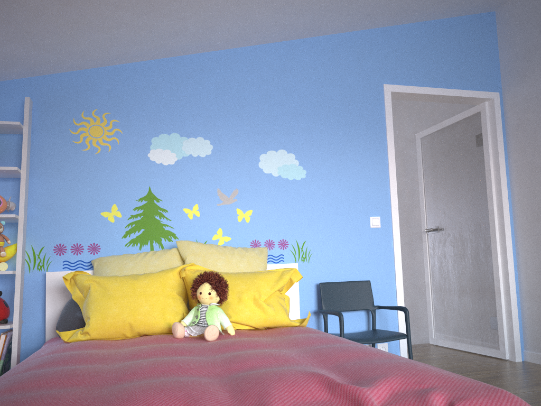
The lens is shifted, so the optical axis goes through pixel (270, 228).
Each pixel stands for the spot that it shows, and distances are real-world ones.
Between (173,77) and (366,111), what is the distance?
1.41 metres

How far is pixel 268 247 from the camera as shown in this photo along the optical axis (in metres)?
3.17

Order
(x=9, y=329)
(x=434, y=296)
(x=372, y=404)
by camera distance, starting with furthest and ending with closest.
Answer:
(x=434, y=296), (x=9, y=329), (x=372, y=404)

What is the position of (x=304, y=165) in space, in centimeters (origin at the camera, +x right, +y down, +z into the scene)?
(24, -44, 330)

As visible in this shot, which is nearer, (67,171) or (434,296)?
(67,171)

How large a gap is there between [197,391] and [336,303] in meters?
2.08

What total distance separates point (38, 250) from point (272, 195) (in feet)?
4.95

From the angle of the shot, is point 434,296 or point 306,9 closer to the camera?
point 306,9

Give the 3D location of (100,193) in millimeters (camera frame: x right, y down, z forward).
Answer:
(-1063, -219, 2926)

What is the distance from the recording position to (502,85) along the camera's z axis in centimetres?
379

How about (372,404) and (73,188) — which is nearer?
(372,404)

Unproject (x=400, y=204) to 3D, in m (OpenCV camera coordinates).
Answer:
(1.48, -0.27, 5.33)

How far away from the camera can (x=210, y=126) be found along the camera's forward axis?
3.15m

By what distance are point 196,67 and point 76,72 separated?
0.77m

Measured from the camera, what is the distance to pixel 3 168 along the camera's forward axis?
258cm

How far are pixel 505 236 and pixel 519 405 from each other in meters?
2.81

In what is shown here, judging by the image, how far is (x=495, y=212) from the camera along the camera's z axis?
374 cm

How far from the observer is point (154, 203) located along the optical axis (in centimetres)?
301

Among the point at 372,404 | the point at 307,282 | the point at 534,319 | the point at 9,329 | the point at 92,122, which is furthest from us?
the point at 534,319

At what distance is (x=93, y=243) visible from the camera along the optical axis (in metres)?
2.89

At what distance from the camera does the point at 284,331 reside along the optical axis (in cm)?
227

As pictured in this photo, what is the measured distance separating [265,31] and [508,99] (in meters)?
2.05

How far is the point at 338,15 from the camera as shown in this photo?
3.17 meters
